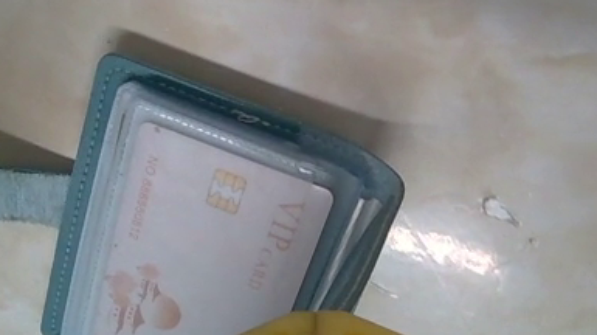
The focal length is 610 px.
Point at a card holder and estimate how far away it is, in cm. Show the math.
Location: (219, 214)
Opposite edges: (67, 199), (354, 302)
Size in pixels = sqrt((354 - 67)**2 + (302 - 199)**2) = 305 px
Real size ~ 8.7 cm
Distance from the camera = focal length * real size / size in pixels = 610 * 8.7 / 305 = 17.4 cm
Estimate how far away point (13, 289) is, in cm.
20.0
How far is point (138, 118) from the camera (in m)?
0.158
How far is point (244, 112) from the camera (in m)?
0.167
